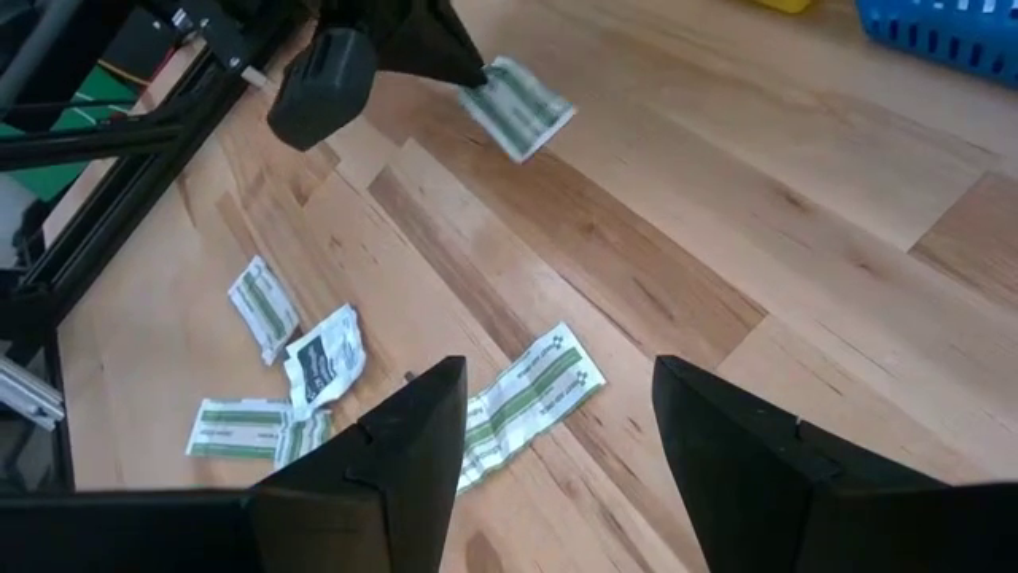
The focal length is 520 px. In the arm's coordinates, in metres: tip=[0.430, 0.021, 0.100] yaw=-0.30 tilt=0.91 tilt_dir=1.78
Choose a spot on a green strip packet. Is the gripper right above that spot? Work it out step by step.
Green strip packet: pixel (533, 390)
Spot straight below the gripper: (699, 429)
Gap right in the picture ≈ -0.067 m
Gap up in the picture ≈ 0.020 m
Picture right, in the arm's axes = (cos(yaw), sin(yaw)) = (cos(-0.30), sin(-0.30)) = (0.955, -0.296)
Picture up, in the arm's axes = (-sin(yaw), cos(yaw)) = (0.296, 0.955)
Move = gap right × picture right + gap up × picture up = -0.067 × (0.955, -0.296) + 0.020 × (0.296, 0.955) = (-0.058, 0.039) m
Goal = tip + move = (0.430, 0.021) + (-0.058, 0.039) = (0.372, 0.060) m
Length of the move = √((-0.058)² + 0.039²) = 0.070 m
Lined up (within 0.02 m)? 0.070 ≥ 0.02, so no
